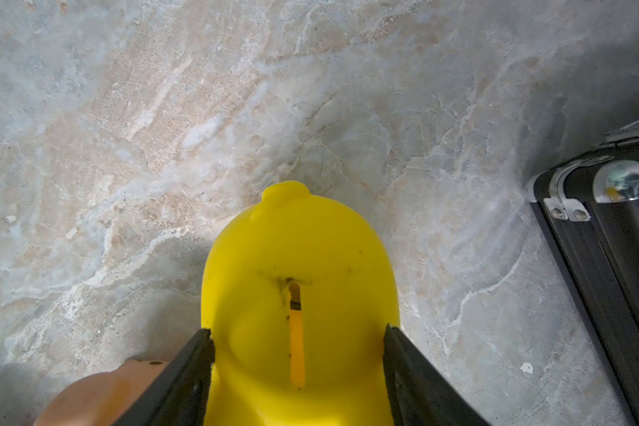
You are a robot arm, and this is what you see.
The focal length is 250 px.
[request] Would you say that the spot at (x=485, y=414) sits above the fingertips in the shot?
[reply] No.
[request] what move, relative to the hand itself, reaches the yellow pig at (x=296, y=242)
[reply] Shift 0.1 cm to the right, 3.4 cm up and 1.2 cm forward.
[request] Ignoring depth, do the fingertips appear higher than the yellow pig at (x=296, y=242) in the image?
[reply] No.
